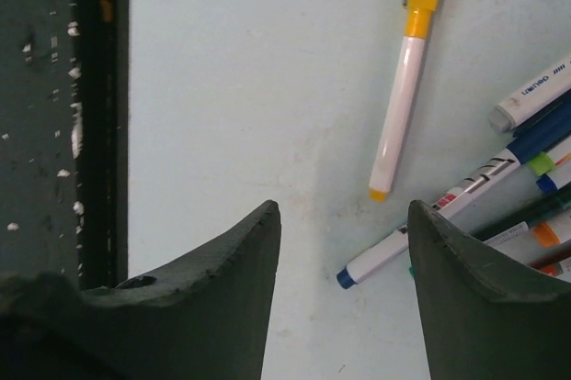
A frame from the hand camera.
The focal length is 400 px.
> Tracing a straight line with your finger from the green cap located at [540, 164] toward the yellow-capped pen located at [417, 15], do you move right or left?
Left.
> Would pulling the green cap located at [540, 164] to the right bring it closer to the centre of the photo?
No.
